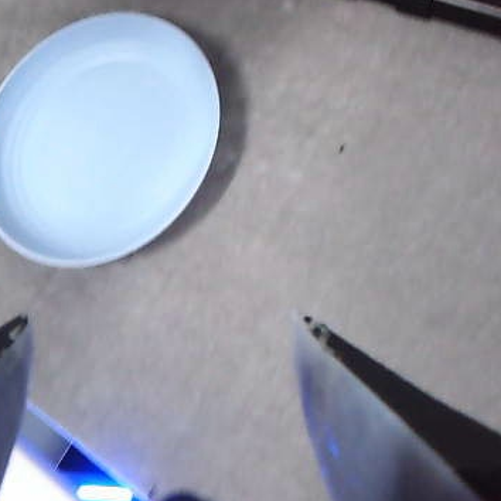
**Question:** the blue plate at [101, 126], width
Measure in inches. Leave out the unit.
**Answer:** 7.9

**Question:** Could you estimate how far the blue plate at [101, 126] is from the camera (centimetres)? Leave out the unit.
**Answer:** 49.8

